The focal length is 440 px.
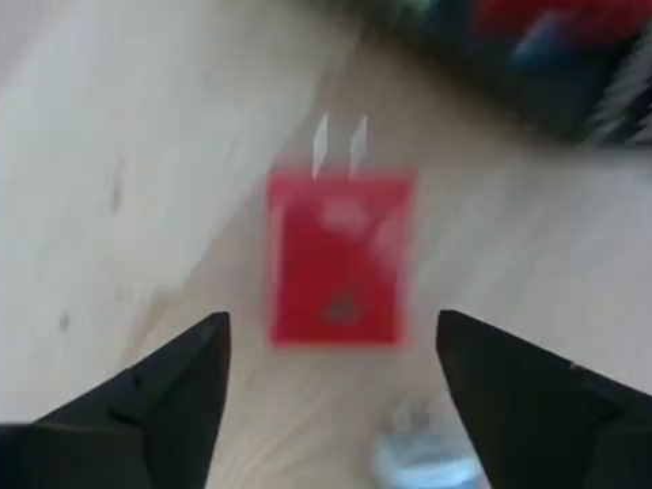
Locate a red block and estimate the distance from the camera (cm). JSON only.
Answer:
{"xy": [341, 256], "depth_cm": 14.2}

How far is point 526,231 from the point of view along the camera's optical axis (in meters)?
0.179

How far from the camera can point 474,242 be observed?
0.175 m

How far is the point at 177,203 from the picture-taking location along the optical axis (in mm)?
160

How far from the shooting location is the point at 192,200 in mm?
161

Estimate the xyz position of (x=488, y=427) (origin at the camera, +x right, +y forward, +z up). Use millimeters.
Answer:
(31, 86, -35)

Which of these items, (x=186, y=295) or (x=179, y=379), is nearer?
(x=179, y=379)

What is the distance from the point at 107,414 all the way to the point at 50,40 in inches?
6.20

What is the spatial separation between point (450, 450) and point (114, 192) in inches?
5.84

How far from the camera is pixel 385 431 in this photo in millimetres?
167

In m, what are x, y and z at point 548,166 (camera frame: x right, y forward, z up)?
(0.087, 0.181, 0.031)

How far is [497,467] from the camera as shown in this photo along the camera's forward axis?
0.274ft

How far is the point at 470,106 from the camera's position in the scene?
17.7cm

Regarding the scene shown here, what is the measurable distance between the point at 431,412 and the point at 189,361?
0.123m

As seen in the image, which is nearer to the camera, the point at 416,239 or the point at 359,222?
the point at 359,222

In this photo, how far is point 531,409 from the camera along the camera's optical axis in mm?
73

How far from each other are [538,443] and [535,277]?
0.118 m
